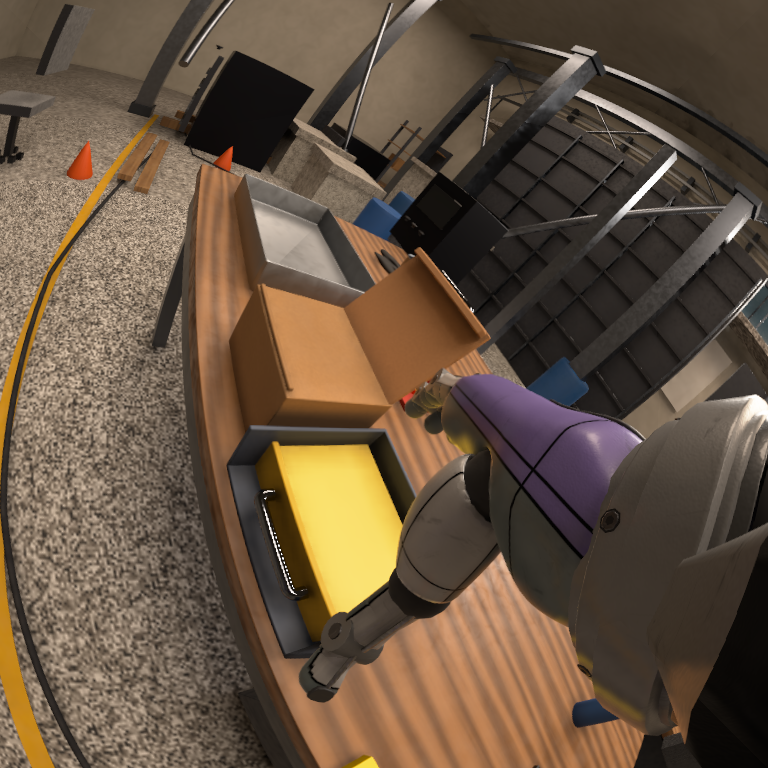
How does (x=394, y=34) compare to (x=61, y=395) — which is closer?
(x=61, y=395)

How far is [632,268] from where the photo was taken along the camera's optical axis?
3.64 metres

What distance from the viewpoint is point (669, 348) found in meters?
3.27

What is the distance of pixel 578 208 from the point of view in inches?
163.06

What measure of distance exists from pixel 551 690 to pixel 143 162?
13.666 feet

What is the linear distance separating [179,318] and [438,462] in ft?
5.20

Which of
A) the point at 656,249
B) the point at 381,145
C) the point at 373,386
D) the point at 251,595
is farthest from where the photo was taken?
the point at 381,145

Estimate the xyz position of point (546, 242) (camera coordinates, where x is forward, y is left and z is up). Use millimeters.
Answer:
(4548, -2425, 2112)

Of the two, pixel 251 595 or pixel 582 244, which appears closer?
pixel 251 595

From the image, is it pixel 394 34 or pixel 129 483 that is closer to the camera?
pixel 129 483

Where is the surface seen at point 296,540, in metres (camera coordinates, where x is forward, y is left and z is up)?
(0.351, 0.096, -0.172)

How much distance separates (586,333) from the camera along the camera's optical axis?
13.465ft

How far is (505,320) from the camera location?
2.86m

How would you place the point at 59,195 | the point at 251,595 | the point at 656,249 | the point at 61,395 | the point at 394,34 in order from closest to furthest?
the point at 251,595 → the point at 61,395 → the point at 59,195 → the point at 656,249 → the point at 394,34

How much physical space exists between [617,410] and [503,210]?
3.65 metres

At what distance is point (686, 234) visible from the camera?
3040 mm

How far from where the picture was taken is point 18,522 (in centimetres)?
60.5

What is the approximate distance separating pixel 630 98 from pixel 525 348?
6.61 metres

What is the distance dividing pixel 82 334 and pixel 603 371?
5012mm

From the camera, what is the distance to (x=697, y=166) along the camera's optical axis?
2.82 meters

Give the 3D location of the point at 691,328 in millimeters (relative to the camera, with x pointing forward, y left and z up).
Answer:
(3058, -3735, 674)

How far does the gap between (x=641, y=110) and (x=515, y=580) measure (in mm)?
9120

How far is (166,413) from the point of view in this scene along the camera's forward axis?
4.158ft
